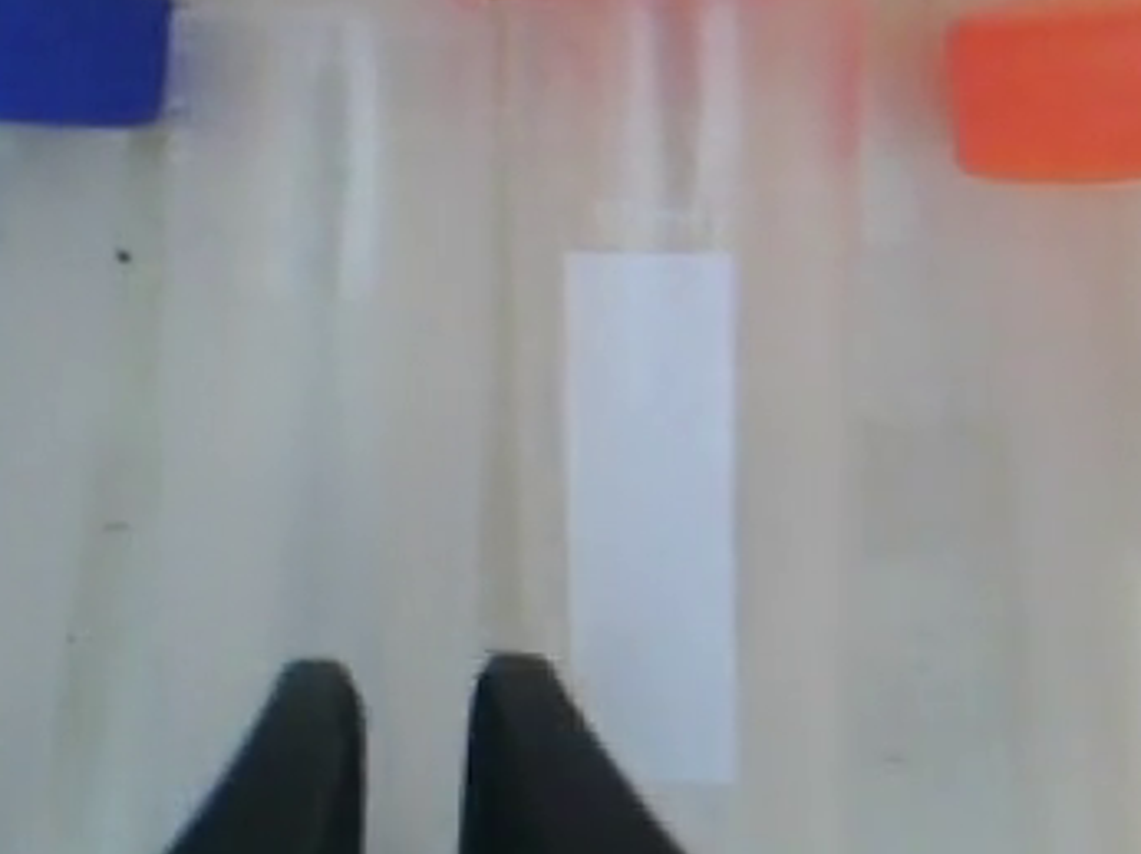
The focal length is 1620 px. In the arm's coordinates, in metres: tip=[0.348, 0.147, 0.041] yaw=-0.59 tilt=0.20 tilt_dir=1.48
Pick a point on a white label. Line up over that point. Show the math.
White label: at (647, 318)
Where the gripper would land: (444, 641)
Offset right in the picture: about 0.017 m
Offset up in the picture: about 0.031 m
Picture right, in the arm's axes = (cos(yaw), sin(yaw)) = (cos(-0.59), sin(-0.59)) = (0.831, -0.556)
Picture up, in the arm's axes = (-sin(yaw), cos(yaw)) = (0.556, 0.831)
Move = offset right * picture right + offset up * picture up = 0.017 * (0.831, -0.556) + 0.031 * (0.556, 0.831) = (0.031, 0.016) m
Target = tip + move = (0.348, 0.147) + (0.031, 0.016) = (0.379, 0.163) m
Length of the move = sqrt(0.031^2 + 0.016^2) = 0.035 m
Lined up before the move (within 0.02 m)? 0.035 >= 0.02, so no
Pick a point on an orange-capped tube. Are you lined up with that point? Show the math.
Orange-capped tube: at (690, 136)
Where the gripper would land: (444, 641)
Offset right in the picture: about 0.019 m
Offset up in the picture: about 0.047 m
Picture right, in the arm's axes = (cos(yaw), sin(yaw)) = (cos(-0.59), sin(-0.59)) = (0.831, -0.556)
Picture up, in the arm's axes = (-sin(yaw), cos(yaw)) = (0.556, 0.831)
Move = offset right * picture right + offset up * picture up = 0.019 * (0.831, -0.556) + 0.047 * (0.556, 0.831) = (0.042, 0.028) m
Target = tip + move = (0.348, 0.147) + (0.042, 0.028) = (0.390, 0.175) m
Length of the move = sqrt(0.042^2 + 0.028^2) = 0.050 m
Lined up (within 0.02 m)? 0.050 >= 0.02, so no
